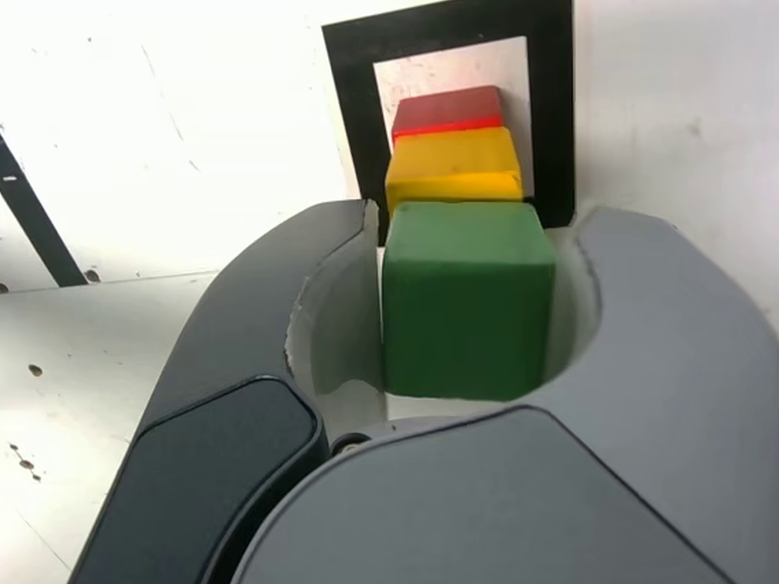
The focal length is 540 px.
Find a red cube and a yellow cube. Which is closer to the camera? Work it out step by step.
Red cube: pixel (447, 110), depth ≈ 20.5 cm
Yellow cube: pixel (455, 169), depth ≈ 16.4 cm
Comparison: 16.4 < 20.5
Answer: yellow cube
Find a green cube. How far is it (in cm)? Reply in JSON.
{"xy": [463, 297], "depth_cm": 11.9}
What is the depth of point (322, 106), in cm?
23.4
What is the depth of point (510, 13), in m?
0.205
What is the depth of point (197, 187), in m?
0.264
